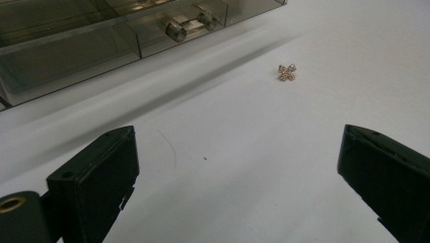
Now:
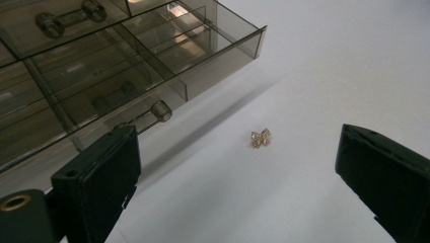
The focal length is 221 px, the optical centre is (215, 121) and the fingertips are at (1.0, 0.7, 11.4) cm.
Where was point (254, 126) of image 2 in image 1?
[281, 63]
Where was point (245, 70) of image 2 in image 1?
[270, 26]
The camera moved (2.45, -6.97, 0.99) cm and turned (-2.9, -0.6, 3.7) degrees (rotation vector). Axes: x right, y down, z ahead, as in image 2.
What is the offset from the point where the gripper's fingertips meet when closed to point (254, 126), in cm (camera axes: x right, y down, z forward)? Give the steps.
Same point in image 1: (281, 63)
Lens distortion: small
Without the rotation = (281, 63) rotated by (2.9, 0.6, -3.7) degrees = (280, 46)
Disparity in y = 46 - 126 = -80 px
Pixels from centre = 46 - 121 = -75 px
Depth = (focal length · move down - pixels from centre · move ahead) / disparity = (221 · (-6.97) - (-75) · 0.99) / (-80) = (-1540.37 - (-74.25)) / (-80) = -1466.12 / (-80) = 18.3 cm
Right of the camera = (x - centre x) · depth / focal length = (254 - 215) · 18.3 / 221 = 3.2 cm
Down from the camera = (y - centre y) · depth / focal length = (126 - 121) · 18.3 / 221 = 0.4 cm
Offset = (right, down, depth) - fingertips = (3.2, 0.4, 18.3) - (1.0, 0.7, 11.4) = (2.2, -0.3, 6.9) cm
If I closed now, would that point be between the fingertips? no
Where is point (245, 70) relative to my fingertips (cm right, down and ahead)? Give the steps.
Same point in image 1: (270, 26)
Lens distortion: small
Without the rotation = (270, 26) rotated by (2.9, 0.6, -3.7) degrees = (267, 9)
Disparity in y = 9 - 70 = -61 px
Pixels from centre = 9 - 121 = -112 px
Depth = (focal length · move down - pixels from centre · move ahead) / disparity = (221 · (-6.97) - (-112) · 0.99) / (-61) = (-1540.37 - (-110.88)) / (-61) = -1429.49 / (-61) = 23.4 cm
Right of the camera ≈ 3.3 cm
Down from the camera ≈ -5.5 cm
Offset = (right, down, depth) - fingertips = (3.3, -5.5, 23.4) - (1.0, 0.7, 11.4) = (2.3, -6.2, 12.0) cm
If I closed now, would that point be between the fingertips? no
